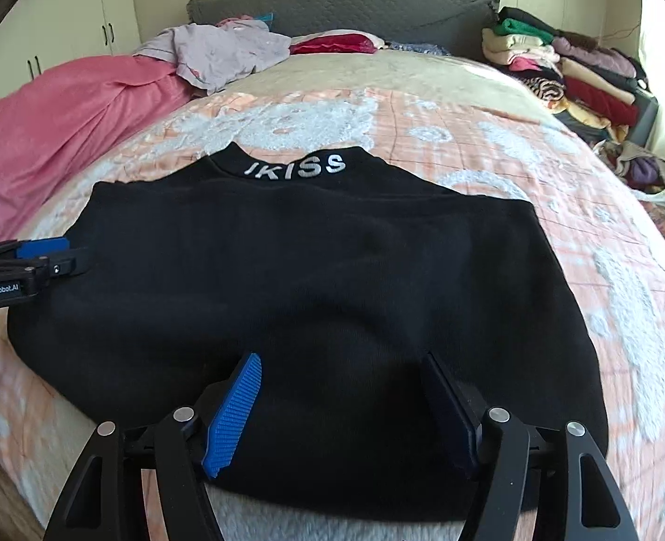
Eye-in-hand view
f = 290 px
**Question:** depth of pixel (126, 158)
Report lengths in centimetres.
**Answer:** ~38.2 cm

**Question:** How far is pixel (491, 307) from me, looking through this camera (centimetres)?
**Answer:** ~12.8 cm

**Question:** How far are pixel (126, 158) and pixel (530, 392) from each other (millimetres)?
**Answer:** ~591 mm

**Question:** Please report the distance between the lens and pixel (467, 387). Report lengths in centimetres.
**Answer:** ~8.2 cm

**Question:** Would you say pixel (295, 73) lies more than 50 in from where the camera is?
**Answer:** no

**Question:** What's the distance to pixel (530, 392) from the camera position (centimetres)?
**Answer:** ~9.5 cm

